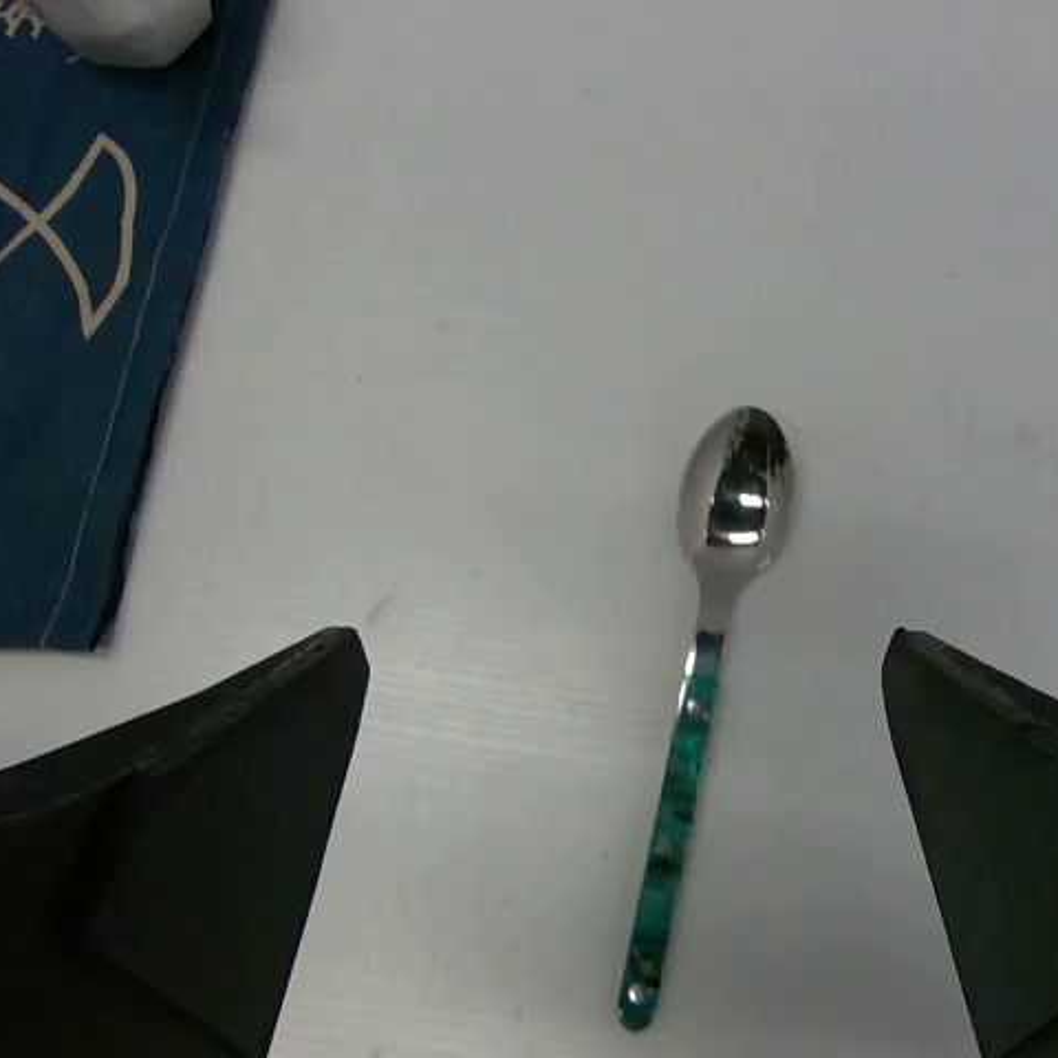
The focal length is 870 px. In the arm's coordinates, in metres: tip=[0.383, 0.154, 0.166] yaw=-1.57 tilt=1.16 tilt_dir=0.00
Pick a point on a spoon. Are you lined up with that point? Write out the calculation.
Spoon: pixel (695, 717)
Where the gripper would land if lowered straight down: (624, 727)
Error right in the image ~ 0.025 m
Error up in the image ~ 0.003 m
Image right, in the arm's axes = (cos(yaw), sin(yaw)) = (cos(-1.57), sin(-1.57)) = (0.001, -1.000)
Image up, in the arm's axes = (-sin(yaw), cos(yaw)) = (1.000, 0.001)
Move = error right * image right + error up * image up = 0.025 * (0.001, -1.000) + 0.003 * (1.000, 0.001) = (0.003, -0.025) m
New position = tip + move = (0.383, 0.154) + (0.003, -0.025) = (0.386, 0.129) m
Length of the move = sqrt(0.003**2 + (-0.025)**2) = 0.025 m
Lined up (within 0.02 m)? 0.025 >= 0.02, so no
